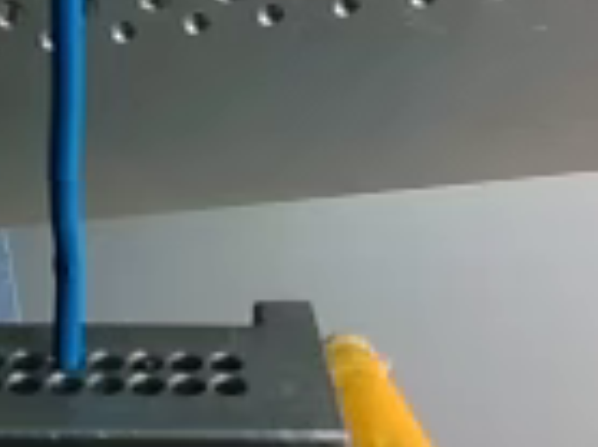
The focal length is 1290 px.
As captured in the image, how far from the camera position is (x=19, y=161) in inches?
14.88

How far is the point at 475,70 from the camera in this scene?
0.369 meters

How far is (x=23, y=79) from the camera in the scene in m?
0.359

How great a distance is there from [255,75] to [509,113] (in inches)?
2.87

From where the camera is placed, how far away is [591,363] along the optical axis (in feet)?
1.894

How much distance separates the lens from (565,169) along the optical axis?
1.299 ft

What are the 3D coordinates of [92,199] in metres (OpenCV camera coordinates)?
(-0.062, -0.007, 0.390)

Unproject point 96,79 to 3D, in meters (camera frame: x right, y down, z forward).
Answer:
(-0.057, -0.041, 0.361)

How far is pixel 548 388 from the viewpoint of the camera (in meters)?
0.590

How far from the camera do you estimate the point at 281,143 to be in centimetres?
38.1

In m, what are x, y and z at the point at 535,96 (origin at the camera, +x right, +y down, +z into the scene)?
(0.065, -0.036, 0.376)

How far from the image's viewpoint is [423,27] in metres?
0.358

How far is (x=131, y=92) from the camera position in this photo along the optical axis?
36.5cm
